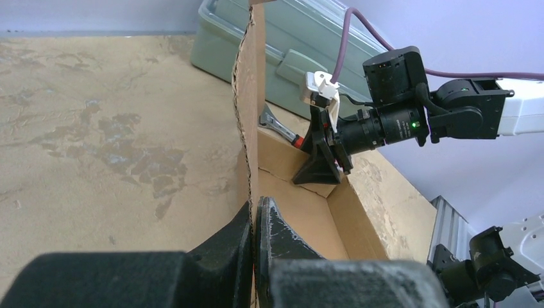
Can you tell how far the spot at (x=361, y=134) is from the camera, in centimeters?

38.3 cm

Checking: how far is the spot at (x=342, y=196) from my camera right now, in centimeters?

46.7 cm

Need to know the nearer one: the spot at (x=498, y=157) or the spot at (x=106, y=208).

the spot at (x=106, y=208)

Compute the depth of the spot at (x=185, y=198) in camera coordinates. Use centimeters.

36.6 cm

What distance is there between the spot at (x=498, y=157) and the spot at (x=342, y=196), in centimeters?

46.1 cm

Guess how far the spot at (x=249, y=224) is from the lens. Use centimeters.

10.9 cm

